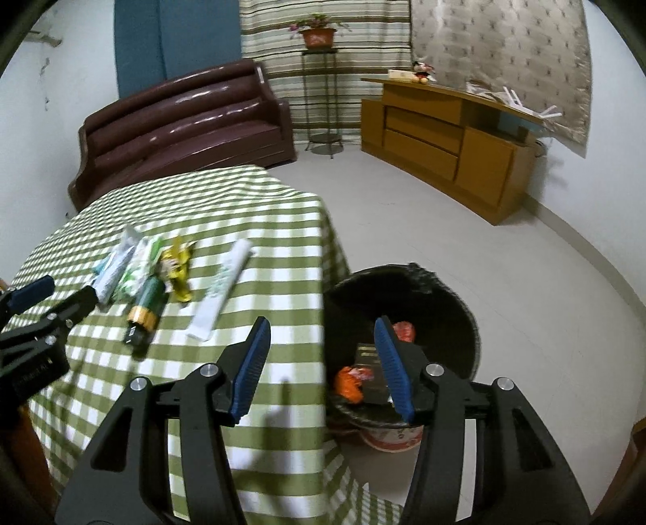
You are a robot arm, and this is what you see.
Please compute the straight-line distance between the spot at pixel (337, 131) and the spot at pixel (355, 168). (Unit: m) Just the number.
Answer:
0.61
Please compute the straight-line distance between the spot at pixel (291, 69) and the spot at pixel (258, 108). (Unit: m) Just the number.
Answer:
0.52
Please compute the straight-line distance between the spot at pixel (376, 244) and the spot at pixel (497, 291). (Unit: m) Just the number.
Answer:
0.60
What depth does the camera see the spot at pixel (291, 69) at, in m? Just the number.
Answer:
1.81
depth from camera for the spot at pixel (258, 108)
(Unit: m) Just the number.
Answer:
1.87
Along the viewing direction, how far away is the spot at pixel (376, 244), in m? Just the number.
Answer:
1.14
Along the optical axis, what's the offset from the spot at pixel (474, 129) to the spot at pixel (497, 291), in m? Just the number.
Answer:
-0.16
